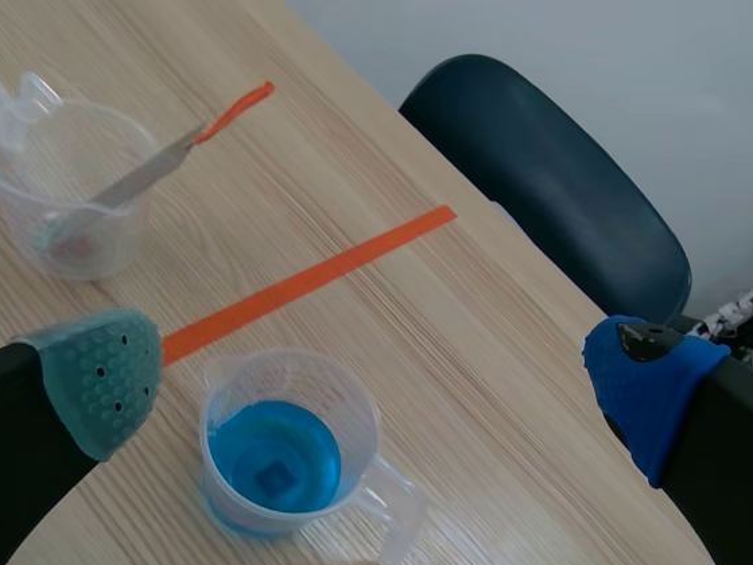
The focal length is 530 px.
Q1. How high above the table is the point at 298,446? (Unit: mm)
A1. Its height is 20 mm.

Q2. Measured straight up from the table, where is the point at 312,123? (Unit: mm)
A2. It's 0 mm up.

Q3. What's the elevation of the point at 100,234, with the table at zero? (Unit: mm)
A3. Its height is 60 mm.

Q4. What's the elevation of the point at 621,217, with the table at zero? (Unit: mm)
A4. It's 52 mm up.

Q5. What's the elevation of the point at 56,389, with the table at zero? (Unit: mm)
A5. Its height is 252 mm.

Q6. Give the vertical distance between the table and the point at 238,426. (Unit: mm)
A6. It's 26 mm up.

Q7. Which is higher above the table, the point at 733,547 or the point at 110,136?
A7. It's the point at 733,547.

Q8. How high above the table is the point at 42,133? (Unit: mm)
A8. Its height is 63 mm.

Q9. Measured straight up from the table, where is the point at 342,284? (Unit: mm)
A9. It's 0 mm up.

